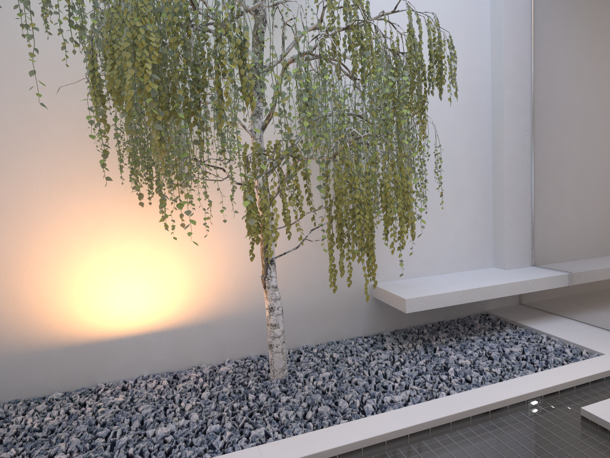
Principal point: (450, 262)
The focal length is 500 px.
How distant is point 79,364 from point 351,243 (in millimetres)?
2141

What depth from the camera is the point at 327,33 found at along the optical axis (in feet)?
8.00

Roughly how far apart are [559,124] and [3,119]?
11.9 feet

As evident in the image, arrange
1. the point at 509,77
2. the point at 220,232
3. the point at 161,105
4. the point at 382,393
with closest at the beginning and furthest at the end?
1. the point at 161,105
2. the point at 382,393
3. the point at 220,232
4. the point at 509,77

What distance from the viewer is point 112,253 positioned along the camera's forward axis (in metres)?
3.18

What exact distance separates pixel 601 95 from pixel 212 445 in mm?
3258

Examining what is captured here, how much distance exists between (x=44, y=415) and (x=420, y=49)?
115 inches

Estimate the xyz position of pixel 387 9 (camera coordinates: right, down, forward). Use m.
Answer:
(-0.48, -1.93, 3.82)

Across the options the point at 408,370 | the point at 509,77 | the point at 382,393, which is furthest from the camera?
the point at 509,77

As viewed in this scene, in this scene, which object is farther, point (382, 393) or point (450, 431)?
point (382, 393)

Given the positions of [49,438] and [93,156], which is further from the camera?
[93,156]

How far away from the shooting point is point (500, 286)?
12.4 feet

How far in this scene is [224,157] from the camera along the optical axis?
8.22 feet

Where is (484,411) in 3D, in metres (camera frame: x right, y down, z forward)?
(0.22, 0.77, 2.61)

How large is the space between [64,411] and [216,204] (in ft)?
4.86

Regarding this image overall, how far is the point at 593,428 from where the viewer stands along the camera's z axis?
2.41 metres

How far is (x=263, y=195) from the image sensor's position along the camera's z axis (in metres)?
2.21

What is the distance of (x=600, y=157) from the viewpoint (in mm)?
3672

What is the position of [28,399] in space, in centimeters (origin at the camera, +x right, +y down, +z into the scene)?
(-252, 83, 305)

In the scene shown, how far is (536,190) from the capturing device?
437 cm

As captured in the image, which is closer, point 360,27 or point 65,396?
point 360,27

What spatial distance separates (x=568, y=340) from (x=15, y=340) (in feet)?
11.5

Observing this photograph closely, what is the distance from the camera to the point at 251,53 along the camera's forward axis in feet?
6.97
